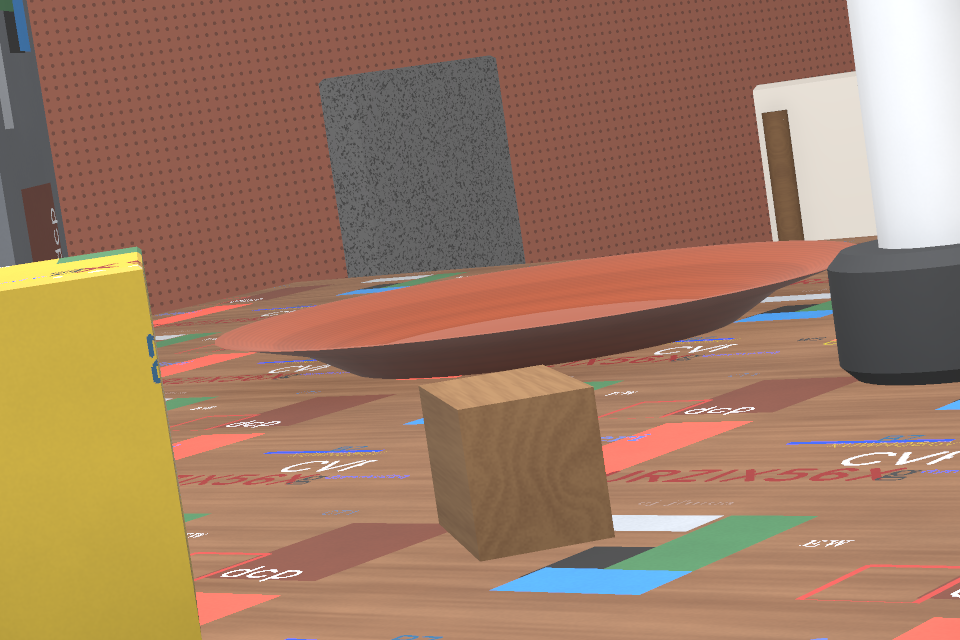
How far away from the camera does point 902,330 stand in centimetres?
64.1

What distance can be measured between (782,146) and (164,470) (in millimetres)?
2226

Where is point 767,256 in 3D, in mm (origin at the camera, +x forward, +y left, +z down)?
(915, -107, -24)

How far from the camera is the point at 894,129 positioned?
649 mm

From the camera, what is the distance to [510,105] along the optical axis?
191.31 inches

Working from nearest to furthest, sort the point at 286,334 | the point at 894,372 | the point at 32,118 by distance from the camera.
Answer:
the point at 894,372 → the point at 32,118 → the point at 286,334

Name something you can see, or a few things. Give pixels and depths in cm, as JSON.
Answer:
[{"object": "plate", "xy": [538, 307], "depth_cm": 94.0}]

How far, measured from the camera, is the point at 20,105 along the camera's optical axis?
28.07 inches

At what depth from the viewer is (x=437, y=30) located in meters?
4.76

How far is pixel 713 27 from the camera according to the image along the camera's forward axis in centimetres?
514.6

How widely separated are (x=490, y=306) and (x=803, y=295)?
0.12 metres

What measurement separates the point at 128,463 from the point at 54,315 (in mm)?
30

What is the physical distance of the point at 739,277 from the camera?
2.959 ft

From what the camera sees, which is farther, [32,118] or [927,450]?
[32,118]

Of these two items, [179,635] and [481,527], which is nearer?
[179,635]

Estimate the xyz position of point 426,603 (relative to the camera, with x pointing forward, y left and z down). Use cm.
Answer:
(46.5, 1.0, 5.4)

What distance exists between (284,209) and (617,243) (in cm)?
77.8

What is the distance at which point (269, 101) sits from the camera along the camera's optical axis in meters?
4.56
